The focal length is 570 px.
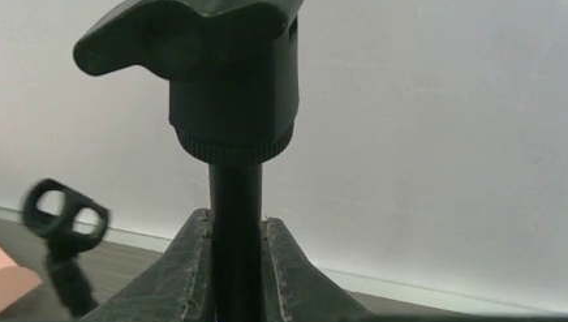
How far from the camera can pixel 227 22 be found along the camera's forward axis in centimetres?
7.4

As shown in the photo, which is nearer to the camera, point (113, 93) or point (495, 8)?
point (495, 8)

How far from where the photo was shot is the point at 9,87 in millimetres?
577

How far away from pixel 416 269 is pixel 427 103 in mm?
186

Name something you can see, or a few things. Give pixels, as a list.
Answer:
- black tripod microphone stand (226, 63)

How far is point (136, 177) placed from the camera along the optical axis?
0.603 metres

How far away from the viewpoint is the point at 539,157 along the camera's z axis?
0.436 m

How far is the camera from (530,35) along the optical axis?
1.250ft

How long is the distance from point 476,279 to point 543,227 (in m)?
0.088

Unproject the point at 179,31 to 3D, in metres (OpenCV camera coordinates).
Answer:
(-0.014, -0.017, 0.074)

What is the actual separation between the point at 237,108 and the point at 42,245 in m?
0.633

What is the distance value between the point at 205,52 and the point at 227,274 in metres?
0.053

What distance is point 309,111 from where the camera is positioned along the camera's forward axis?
1.564 ft

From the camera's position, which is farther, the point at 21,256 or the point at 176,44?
the point at 21,256

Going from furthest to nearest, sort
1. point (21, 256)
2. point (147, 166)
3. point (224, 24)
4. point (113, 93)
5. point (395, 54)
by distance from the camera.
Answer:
point (21, 256)
point (147, 166)
point (113, 93)
point (395, 54)
point (224, 24)

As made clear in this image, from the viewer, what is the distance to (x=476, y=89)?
417mm

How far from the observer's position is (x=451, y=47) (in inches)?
15.87

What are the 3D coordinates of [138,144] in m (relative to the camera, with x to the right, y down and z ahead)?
(-0.149, -0.017, 0.567)
